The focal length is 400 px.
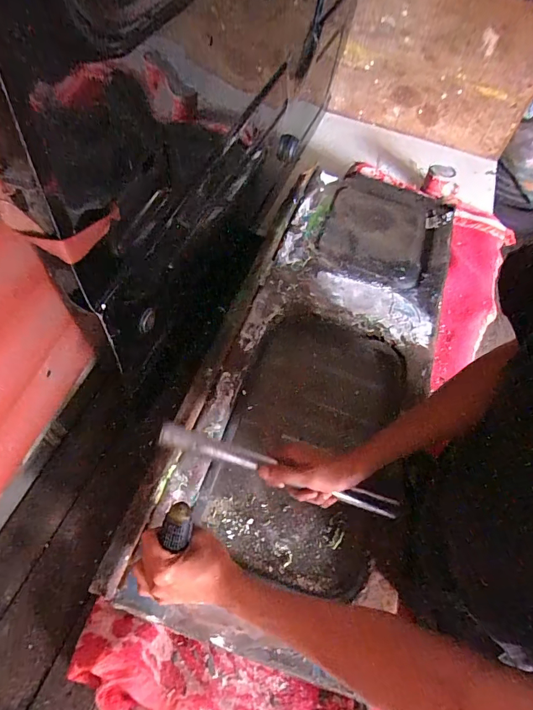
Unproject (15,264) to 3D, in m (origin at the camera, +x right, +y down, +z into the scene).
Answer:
(-0.254, -0.090, 0.416)

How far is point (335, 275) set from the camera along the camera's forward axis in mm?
809

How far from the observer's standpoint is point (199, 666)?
19.76 inches

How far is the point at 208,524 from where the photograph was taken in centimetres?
55.2

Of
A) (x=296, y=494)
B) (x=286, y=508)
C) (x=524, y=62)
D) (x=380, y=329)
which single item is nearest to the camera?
(x=296, y=494)

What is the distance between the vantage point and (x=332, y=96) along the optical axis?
1.224m

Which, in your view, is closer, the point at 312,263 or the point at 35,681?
the point at 35,681

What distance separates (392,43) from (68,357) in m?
1.181

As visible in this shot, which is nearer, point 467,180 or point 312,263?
point 312,263

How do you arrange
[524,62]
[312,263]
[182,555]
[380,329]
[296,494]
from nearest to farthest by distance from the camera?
[182,555]
[296,494]
[380,329]
[312,263]
[524,62]

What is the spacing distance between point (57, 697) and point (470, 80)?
1.560m

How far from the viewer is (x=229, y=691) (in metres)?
0.488

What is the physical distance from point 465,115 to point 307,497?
1216 millimetres

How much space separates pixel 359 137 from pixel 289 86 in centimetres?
53.9

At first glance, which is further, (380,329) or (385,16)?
(385,16)

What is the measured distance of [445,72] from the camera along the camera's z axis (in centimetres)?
110.3

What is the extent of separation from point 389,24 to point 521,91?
38.8cm

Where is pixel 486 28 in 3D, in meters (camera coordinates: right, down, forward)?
(0.541, -0.797, 1.003)

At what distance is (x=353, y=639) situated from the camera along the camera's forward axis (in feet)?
1.137

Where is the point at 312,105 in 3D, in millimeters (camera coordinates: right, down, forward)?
(134, -714, 1178)

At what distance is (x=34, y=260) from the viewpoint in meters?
0.429

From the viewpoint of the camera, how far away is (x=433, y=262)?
33.35 inches

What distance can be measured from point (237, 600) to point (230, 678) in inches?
7.71
